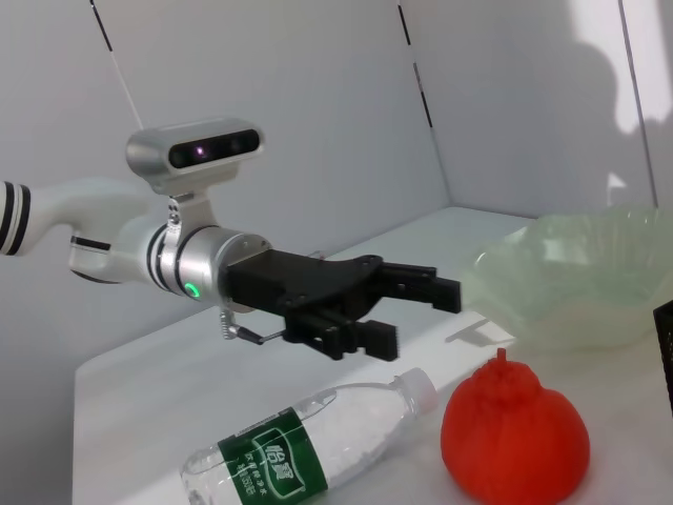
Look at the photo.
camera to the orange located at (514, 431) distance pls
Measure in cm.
35.2
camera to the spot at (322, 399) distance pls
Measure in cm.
44.9
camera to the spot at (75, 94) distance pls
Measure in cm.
80.5
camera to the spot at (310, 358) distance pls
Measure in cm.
64.1
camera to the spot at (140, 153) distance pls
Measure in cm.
40.7
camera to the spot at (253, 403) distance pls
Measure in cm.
58.6
